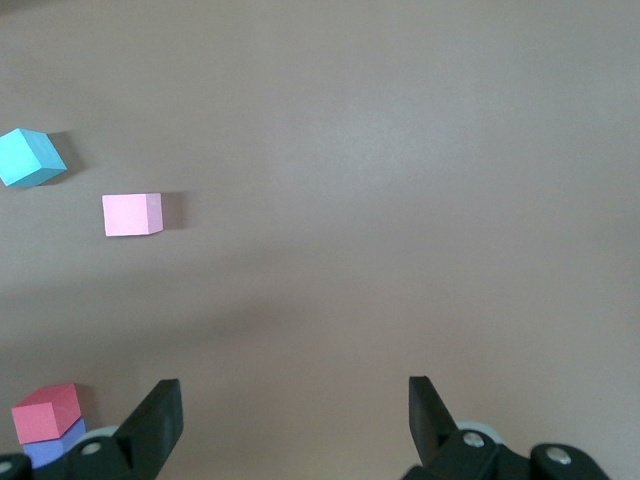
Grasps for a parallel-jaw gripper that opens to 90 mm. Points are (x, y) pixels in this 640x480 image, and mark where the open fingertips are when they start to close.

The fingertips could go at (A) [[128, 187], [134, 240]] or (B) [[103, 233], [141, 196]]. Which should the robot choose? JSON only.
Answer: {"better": "A", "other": "finger_hits_object"}

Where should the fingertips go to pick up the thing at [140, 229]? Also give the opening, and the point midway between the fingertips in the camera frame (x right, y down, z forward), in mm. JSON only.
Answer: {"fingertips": [[134, 186], [141, 241]], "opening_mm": 82, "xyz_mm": [-276, -42, 578]}

